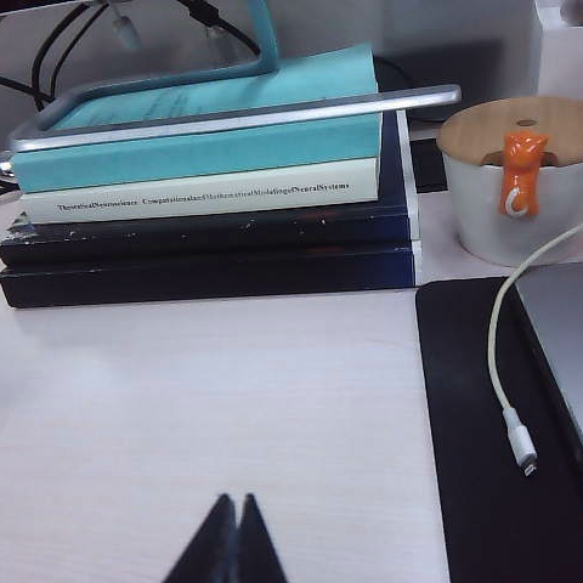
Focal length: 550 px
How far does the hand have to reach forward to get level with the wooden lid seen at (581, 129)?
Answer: 26.9 cm from the fingertips.
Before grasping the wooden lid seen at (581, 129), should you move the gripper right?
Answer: yes
